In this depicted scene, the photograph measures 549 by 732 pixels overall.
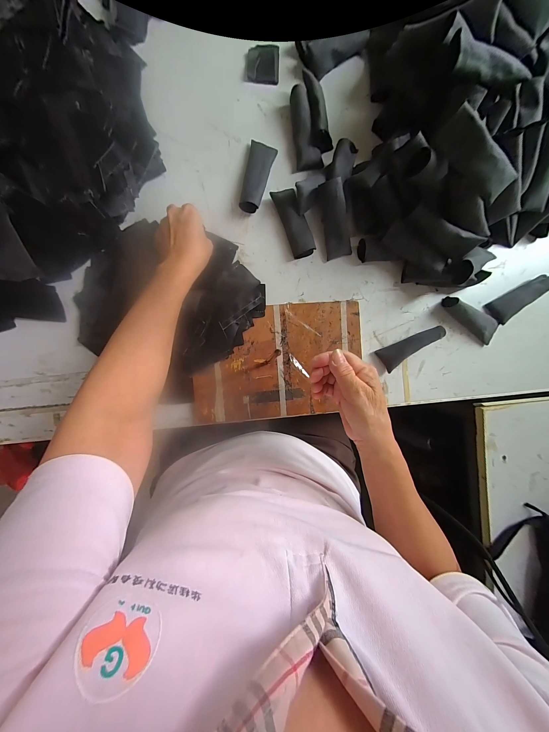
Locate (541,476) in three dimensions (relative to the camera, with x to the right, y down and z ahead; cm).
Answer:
(47.5, 19.7, 44.3)

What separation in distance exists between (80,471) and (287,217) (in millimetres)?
402

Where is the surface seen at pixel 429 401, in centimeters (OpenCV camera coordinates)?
(26.6, 6.1, 42.7)

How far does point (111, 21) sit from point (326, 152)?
0.366 meters

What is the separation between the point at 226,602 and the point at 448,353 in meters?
0.463

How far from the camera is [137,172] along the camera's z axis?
1.200 feet

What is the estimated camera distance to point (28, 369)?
380 mm

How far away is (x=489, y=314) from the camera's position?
429 mm

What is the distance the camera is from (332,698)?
5.40 inches

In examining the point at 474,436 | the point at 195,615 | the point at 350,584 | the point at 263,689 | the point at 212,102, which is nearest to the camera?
the point at 263,689

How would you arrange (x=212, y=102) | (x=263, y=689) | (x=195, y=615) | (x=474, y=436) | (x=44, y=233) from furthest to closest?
(x=474, y=436), (x=212, y=102), (x=44, y=233), (x=195, y=615), (x=263, y=689)

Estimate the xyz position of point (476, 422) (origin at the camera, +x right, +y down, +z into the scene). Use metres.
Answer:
(0.364, 0.101, 0.447)

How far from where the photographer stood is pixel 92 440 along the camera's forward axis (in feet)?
0.663

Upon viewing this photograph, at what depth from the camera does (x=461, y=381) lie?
0.435m

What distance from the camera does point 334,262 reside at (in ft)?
1.355

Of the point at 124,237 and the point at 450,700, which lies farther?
the point at 124,237

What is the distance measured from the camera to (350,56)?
39.7 cm

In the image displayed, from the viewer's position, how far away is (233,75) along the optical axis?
0.394 m

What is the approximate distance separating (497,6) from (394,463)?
55.2 centimetres

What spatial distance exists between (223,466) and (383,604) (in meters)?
0.227

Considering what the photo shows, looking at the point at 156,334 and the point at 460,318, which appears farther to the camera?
the point at 460,318

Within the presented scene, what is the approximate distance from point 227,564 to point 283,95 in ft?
2.010

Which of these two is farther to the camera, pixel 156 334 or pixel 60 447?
pixel 156 334
